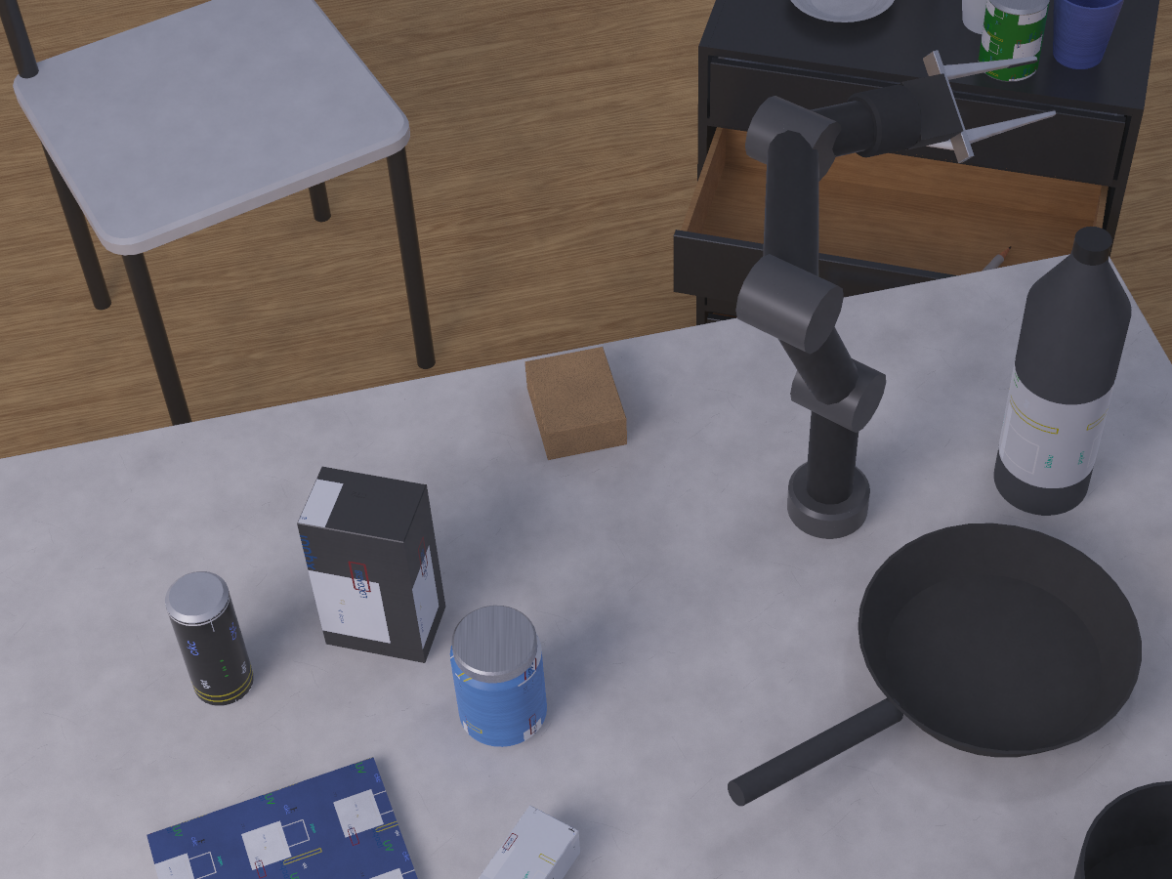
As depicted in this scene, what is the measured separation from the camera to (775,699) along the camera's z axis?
1702 millimetres

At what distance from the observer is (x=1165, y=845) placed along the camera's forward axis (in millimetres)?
1593

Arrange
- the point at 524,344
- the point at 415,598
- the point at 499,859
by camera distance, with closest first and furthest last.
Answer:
the point at 499,859 → the point at 415,598 → the point at 524,344

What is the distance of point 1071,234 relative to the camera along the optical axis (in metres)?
2.59

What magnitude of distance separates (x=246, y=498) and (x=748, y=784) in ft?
1.93

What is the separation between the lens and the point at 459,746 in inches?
66.26

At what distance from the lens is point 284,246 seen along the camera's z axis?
315.7cm

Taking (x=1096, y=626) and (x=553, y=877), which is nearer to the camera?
(x=553, y=877)

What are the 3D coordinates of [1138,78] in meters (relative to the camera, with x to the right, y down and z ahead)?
(0.683, -0.446, 2.430)

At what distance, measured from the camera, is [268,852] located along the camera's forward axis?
1611mm

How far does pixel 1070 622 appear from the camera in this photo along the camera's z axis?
1738mm

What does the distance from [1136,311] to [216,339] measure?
1535 millimetres

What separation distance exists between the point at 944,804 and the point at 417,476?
0.59 metres

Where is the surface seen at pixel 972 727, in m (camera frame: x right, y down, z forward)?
(0.329, 0.245, 1.672)

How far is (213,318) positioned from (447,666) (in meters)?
1.45

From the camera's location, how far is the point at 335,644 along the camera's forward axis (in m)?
1.75

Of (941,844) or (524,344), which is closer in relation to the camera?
(941,844)
